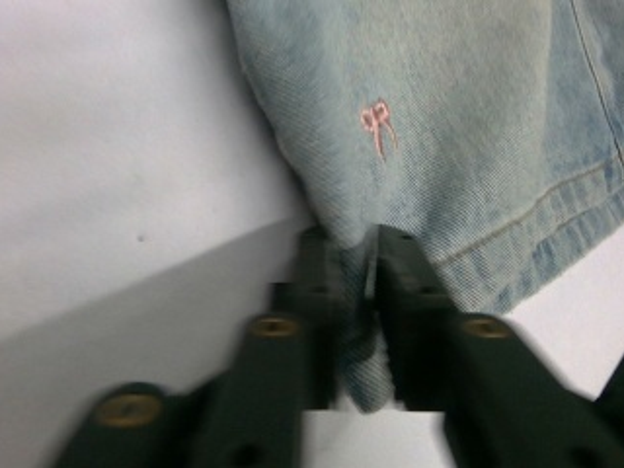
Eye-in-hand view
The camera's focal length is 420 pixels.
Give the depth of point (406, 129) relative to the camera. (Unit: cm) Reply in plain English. Estimated at 11.8 cm.
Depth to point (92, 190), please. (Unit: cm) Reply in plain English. Somewhere near 8.6 cm.
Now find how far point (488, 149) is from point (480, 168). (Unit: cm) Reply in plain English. Roughly 0.9 cm.
